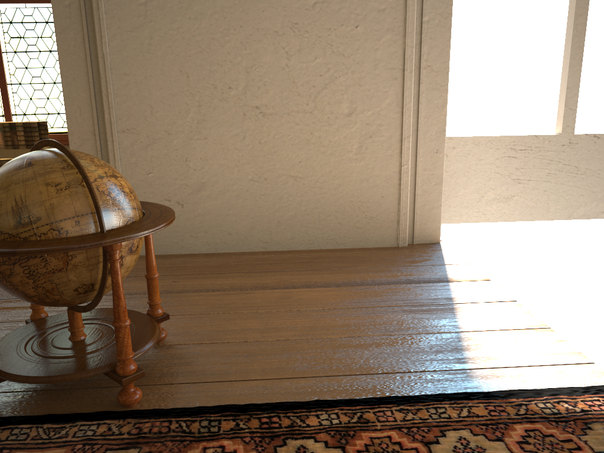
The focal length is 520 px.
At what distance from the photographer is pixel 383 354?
345 cm

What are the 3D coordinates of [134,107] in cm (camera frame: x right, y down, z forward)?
(-171, -132, 536)

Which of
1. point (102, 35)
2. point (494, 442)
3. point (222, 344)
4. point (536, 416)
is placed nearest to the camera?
point (494, 442)

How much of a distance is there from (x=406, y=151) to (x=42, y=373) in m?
4.16

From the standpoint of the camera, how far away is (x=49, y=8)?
5957mm

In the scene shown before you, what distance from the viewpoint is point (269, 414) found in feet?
9.08

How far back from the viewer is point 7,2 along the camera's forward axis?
5.86m

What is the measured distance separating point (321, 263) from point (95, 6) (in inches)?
132

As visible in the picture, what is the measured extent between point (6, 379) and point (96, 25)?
3.71m

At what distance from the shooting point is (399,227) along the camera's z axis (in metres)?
5.86

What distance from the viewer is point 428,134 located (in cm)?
573

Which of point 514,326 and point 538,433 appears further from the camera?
point 514,326

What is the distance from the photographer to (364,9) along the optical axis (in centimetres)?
527

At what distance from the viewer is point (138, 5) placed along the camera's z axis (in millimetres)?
5117

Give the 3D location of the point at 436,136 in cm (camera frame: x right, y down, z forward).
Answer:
(147, -110, 574)

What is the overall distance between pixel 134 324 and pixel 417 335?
1.93 metres

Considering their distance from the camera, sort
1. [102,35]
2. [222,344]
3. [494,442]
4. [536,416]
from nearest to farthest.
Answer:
[494,442] → [536,416] → [222,344] → [102,35]

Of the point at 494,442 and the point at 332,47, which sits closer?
the point at 494,442

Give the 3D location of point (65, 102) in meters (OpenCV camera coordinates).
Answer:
(-2.43, -1.38, 5.38)

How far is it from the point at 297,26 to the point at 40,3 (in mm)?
3016

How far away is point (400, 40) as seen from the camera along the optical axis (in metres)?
5.37

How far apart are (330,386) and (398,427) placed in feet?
1.81

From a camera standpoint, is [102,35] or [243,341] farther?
[102,35]
